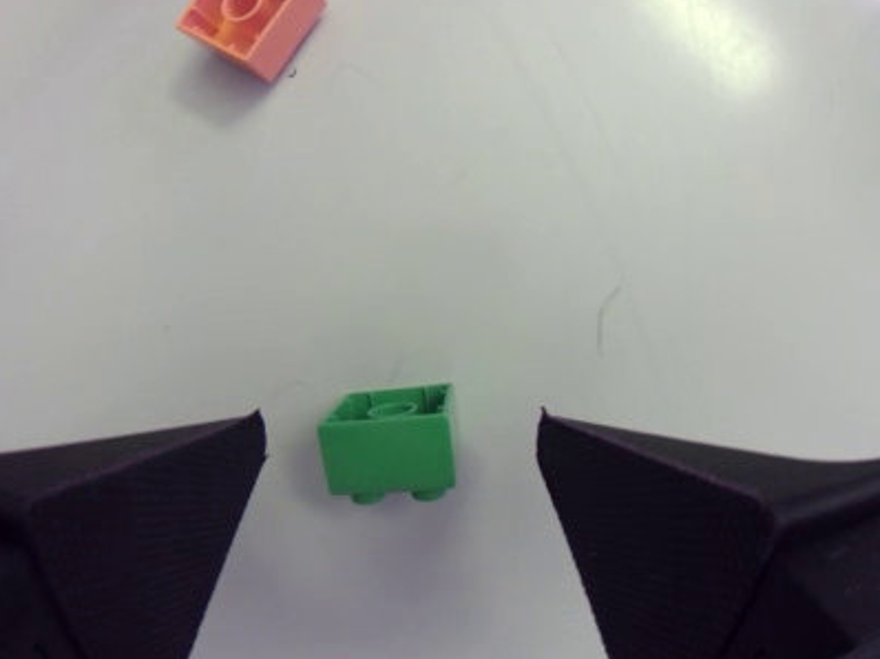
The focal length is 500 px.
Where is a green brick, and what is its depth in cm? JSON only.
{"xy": [392, 443], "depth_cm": 11.4}
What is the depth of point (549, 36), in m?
0.132
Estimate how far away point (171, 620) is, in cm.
6.3
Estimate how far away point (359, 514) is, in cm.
15.0
